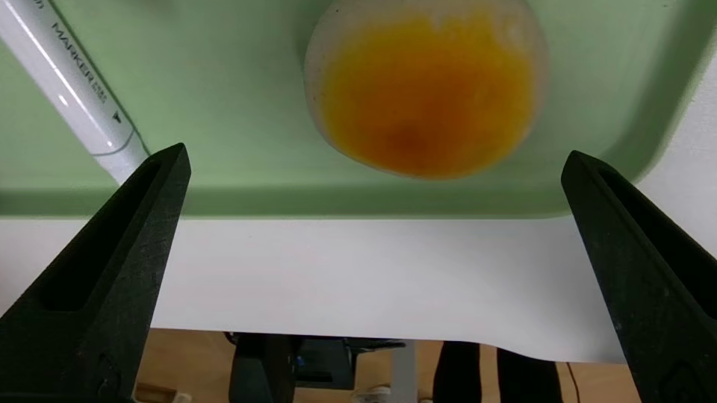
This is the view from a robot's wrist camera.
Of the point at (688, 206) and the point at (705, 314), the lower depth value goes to the point at (705, 314).
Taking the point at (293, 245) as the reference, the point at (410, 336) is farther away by 6.1 centimeters.
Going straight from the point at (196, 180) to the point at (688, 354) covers 17.4 centimeters.
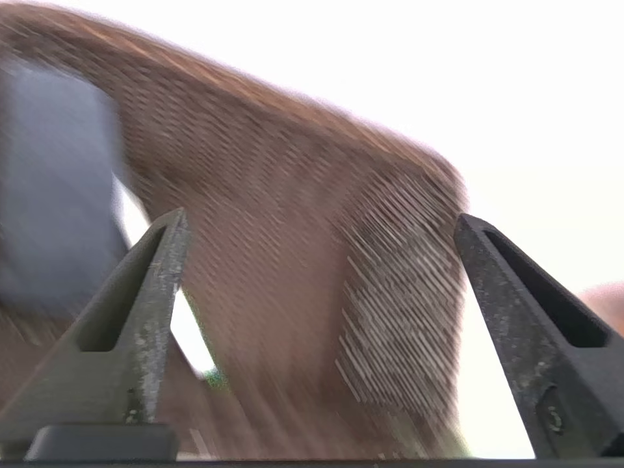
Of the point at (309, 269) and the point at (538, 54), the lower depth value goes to the point at (309, 269).
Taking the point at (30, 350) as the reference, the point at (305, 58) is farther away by 18.9 centimeters.
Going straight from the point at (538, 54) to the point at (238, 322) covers 47.3 centimeters.
